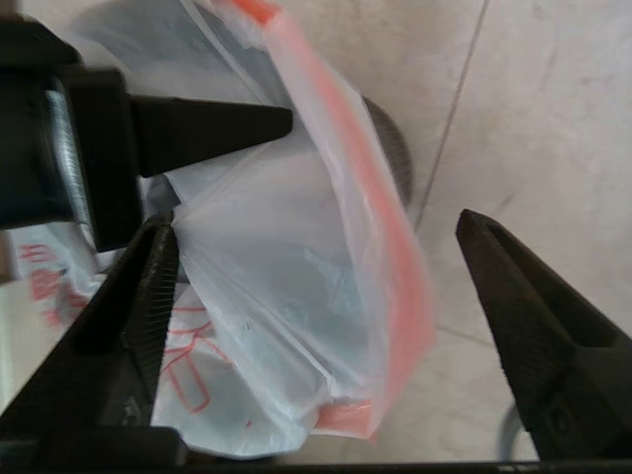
Q: how about pixel (617, 131), is it farther than 0.6m from the camera
A: no
Q: Pixel (547, 243) from pixel (407, 181), distance, in m? Roughly is fine.
A: 0.14m
Q: So how far away from us is pixel (584, 245) in this picture, in m? Roughly is fine.
A: 0.39m
Q: What's the additional depth of pixel (407, 181) compared with pixel (571, 83), in m? Roughly is fine.
A: 0.07m
Q: Judging from the image, how far is pixel (444, 255) from pixel (617, 131), in m? Roughly is fine.
A: 0.18m
Q: distance pixel (571, 83) and pixel (449, 370)
Answer in m. Roughly is fine.
A: 0.30m
Q: pixel (547, 243) vs pixel (449, 370), which is further away
A: pixel (449, 370)
Q: Tell me how far into the scene pixel (444, 255) sits, measured from the camera. Answer in m. Roughly is fine.
A: 0.44m
